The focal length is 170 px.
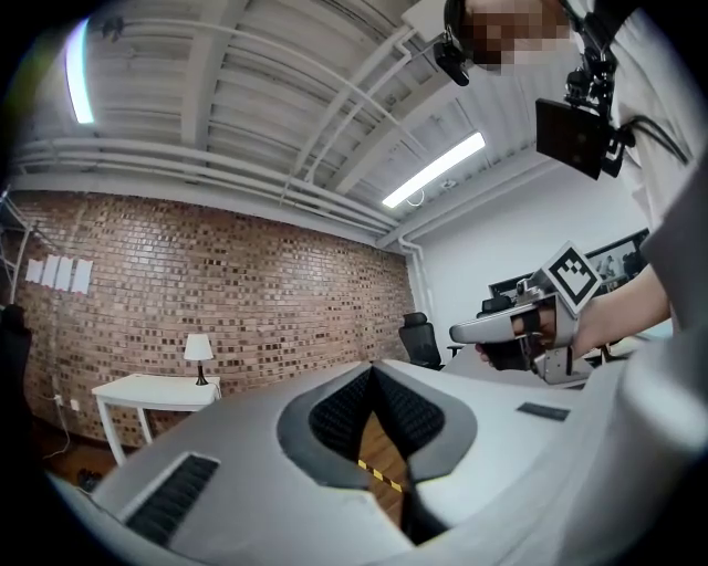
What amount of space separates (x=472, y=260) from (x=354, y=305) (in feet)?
5.928

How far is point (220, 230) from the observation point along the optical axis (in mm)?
1290

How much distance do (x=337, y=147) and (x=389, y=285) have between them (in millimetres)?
2033

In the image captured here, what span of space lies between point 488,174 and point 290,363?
119.34 inches

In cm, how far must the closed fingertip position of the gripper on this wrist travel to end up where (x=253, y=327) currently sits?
158.7

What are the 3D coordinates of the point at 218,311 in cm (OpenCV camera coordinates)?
(-120.8, 27.4, 115.0)

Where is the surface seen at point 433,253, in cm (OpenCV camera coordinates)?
(120.6, -42.3, 261.9)

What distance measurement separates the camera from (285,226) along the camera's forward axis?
1766 mm

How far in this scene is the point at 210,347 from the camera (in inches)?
40.54

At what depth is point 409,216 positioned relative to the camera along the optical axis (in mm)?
2671

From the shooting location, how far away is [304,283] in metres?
1.750

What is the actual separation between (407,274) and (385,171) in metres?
1.860

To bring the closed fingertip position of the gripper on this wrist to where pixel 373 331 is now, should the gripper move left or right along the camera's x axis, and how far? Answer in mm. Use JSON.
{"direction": "right", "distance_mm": 167}

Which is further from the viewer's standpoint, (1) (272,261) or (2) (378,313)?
(2) (378,313)

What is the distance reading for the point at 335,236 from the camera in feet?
7.233

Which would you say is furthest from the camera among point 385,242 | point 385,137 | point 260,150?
point 385,242

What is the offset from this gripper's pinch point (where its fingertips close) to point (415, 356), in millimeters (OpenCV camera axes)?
(600, 807, 1586)

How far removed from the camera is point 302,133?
1227 mm

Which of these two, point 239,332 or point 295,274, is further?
point 295,274

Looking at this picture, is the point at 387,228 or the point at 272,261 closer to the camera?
the point at 272,261

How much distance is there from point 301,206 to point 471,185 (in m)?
2.064

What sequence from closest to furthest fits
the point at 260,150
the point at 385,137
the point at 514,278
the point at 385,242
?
the point at 385,137 → the point at 260,150 → the point at 514,278 → the point at 385,242

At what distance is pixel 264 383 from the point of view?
4.003 ft

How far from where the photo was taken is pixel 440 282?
8.161 feet

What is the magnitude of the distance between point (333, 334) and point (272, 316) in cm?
69.2

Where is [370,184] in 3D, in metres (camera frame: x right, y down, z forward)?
(0.125, -1.250, 2.005)

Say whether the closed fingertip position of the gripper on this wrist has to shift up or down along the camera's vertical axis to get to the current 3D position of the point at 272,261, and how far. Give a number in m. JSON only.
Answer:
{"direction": "up", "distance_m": 0.234}
